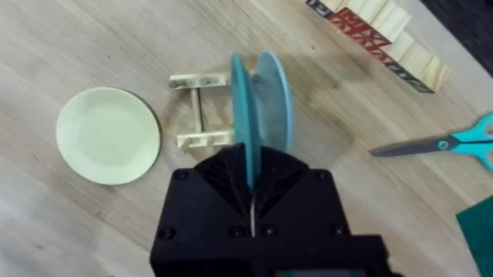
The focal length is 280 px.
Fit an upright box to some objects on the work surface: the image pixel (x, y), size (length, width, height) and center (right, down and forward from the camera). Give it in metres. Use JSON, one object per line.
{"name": "wooden block", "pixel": [347, 21], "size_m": [0.063, 0.012, 0.045], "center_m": [0.118, -0.117, 0.306]}
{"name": "wooden block", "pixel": [190, 81], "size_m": [0.065, 0.016, 0.019], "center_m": [-0.053, -0.066, 0.319]}
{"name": "wooden block", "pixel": [397, 69], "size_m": [0.058, 0.008, 0.021], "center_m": [0.192, -0.071, 0.332]}

